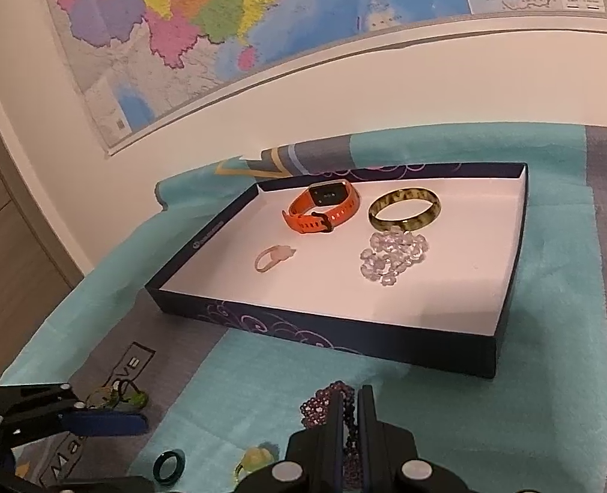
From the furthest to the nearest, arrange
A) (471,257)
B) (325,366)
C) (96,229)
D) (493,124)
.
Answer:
(96,229), (493,124), (471,257), (325,366)

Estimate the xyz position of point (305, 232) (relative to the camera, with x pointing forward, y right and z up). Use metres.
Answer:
(0.344, 0.002, 0.014)

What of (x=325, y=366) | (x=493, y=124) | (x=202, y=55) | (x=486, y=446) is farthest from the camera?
(x=202, y=55)

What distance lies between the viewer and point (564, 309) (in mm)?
168

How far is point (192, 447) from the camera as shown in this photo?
19.0 cm

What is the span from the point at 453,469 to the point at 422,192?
9.57 inches

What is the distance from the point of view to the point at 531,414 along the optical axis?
0.425 ft

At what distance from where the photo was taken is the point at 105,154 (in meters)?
0.78

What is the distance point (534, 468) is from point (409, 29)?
0.38 meters

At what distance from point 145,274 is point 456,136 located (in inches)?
15.35

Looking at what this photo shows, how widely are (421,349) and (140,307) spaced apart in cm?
31.0

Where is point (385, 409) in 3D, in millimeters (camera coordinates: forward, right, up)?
(166, 40, -80)

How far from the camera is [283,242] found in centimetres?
34.8

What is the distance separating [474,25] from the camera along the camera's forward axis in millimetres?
278

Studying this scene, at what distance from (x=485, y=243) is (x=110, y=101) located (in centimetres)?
73.7

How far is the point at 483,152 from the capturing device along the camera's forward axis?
32.7 cm

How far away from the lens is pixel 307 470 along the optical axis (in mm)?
72

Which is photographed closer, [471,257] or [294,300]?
[471,257]

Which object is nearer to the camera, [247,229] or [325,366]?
[325,366]

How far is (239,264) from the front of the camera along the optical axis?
0.35 metres

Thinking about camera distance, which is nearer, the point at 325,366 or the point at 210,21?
the point at 325,366

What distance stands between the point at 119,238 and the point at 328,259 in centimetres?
93.5

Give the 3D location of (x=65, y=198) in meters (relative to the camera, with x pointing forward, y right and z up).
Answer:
(1.124, -0.863, 0.209)
